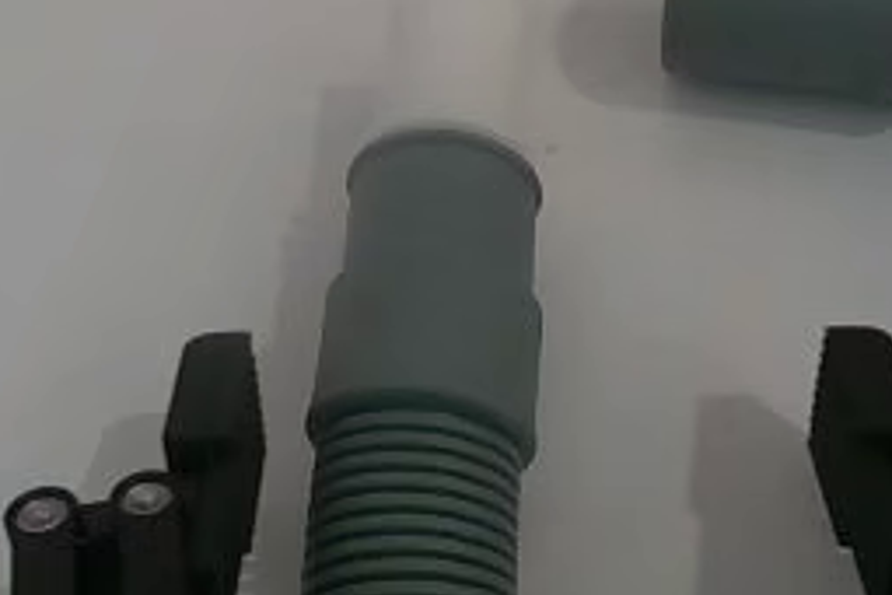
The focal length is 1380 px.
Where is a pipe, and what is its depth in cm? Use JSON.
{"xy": [411, 551], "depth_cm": 14.1}
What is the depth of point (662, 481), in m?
0.162
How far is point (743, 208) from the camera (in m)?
0.187
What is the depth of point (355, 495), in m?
0.144
